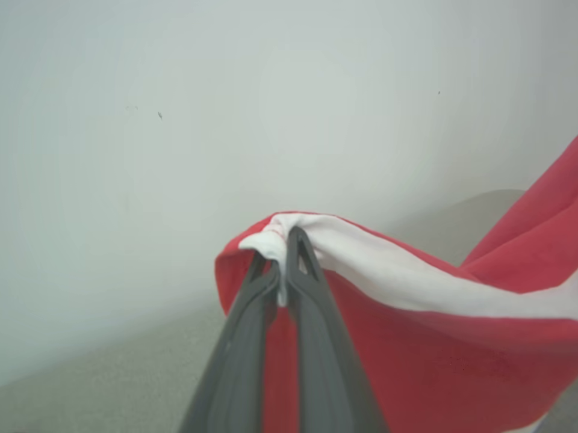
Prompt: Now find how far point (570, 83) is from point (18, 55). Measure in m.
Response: 1.281 metres

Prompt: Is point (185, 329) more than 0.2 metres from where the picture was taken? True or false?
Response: True

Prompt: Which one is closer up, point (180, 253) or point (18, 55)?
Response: Point (18, 55)

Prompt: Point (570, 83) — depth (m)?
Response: 0.851 metres

